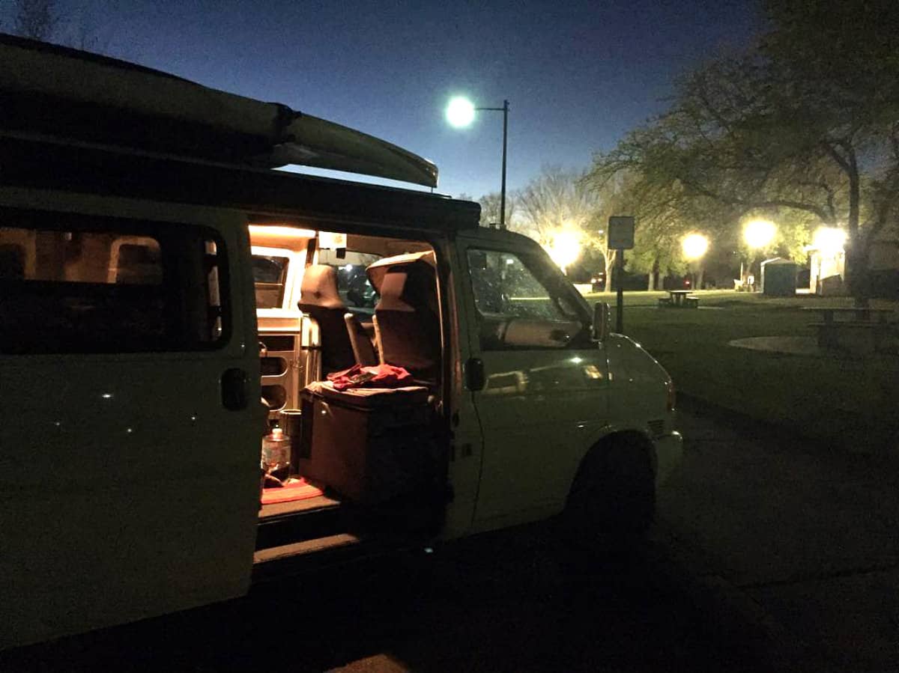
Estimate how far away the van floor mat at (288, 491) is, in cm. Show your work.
Endpoints: (261, 500), (321, 490)
Real size ≈ 37.0 cm
Apparent size = √((321 - 261)² + (500 - 490)²) = 61 px
Focal length ≈ 750 px
Depth = focal length · real size / apparent size = 750 · 37.0 / 61 = 454.9 cm
